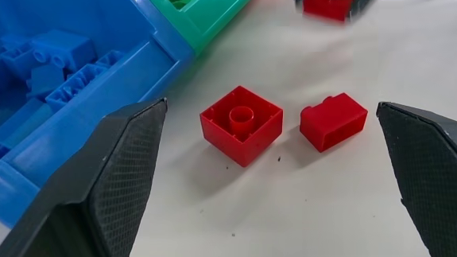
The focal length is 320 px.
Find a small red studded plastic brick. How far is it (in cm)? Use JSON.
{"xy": [327, 123], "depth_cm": 16.9}
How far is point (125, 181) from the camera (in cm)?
7.0
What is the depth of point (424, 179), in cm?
7.8
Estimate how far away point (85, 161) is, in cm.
6.4
